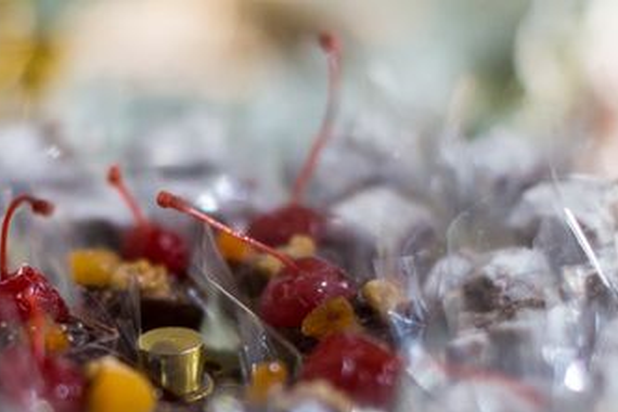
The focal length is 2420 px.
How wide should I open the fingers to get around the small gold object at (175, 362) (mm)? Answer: 14
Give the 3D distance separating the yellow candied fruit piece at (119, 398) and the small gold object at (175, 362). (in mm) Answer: 34
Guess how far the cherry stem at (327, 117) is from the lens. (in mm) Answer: 615
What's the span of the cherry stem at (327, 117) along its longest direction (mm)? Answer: 43
